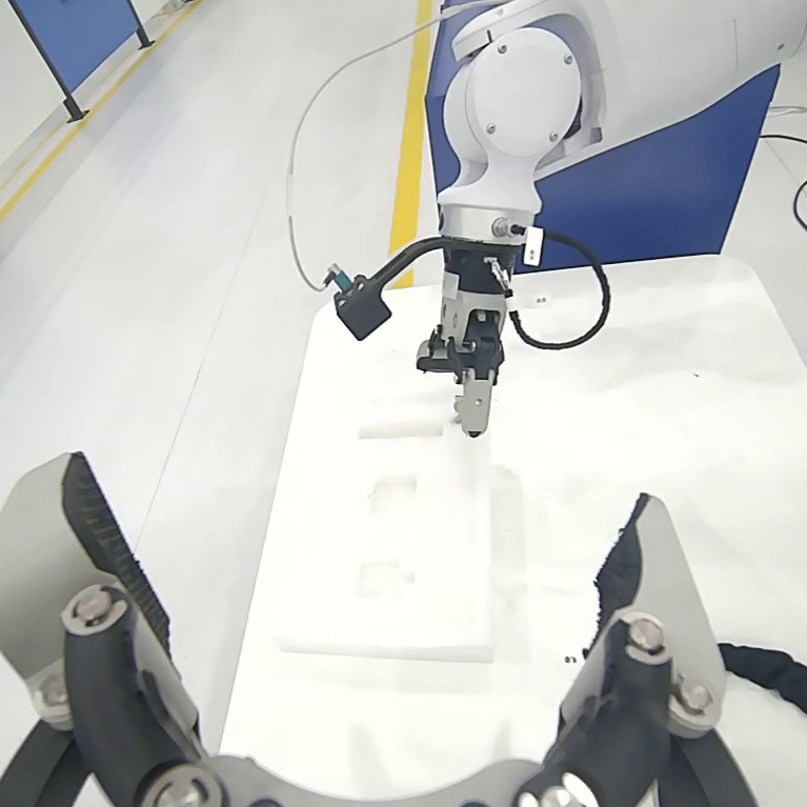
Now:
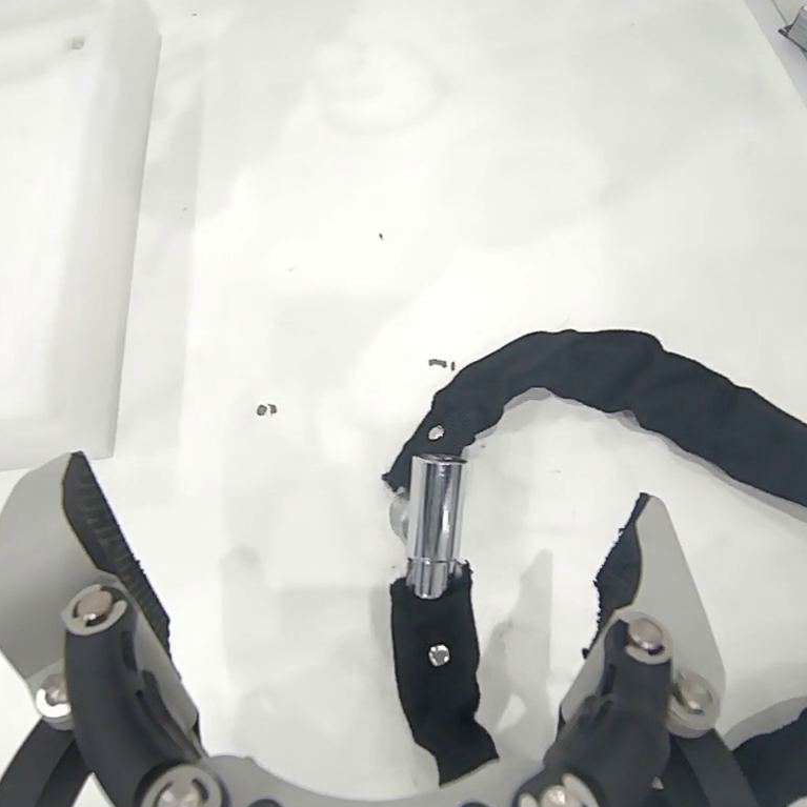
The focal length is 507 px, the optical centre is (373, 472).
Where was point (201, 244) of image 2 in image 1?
[530, 546]
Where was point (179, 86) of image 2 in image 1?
[502, 442]
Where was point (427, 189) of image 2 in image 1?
hidden
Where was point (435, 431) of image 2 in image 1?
hidden
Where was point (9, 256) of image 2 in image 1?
[446, 550]
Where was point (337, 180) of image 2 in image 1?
[604, 519]
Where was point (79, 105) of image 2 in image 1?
[469, 465]
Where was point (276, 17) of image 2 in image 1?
[554, 404]
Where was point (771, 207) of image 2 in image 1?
out of view
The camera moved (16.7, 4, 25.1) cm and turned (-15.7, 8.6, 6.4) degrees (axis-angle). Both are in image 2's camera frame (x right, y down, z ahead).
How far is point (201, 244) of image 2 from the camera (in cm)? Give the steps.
In image 1: (530, 546)
Lens distortion: small
Corrected for the turn = (530, 546) rotated by (15.7, -8.6, -6.4) degrees = (449, 393)
Parallax in x = 449 − 201 = 248 px
Pixels from centre = 449 − 373 = 76 px
Depth = (focal length × move right − pixels from centre × move ahead) ÷ parallax = (507 × 16.7 − 76 × 25.1) ÷ 248 = (8466.9 − 1907.6) ÷ 248 = 6559.3 ÷ 248 = 26.4 cm
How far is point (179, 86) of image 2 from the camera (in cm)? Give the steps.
In image 1: (502, 442)
Lens distortion: too large to triangulate
Depth by eye ≈ 30.1 cm
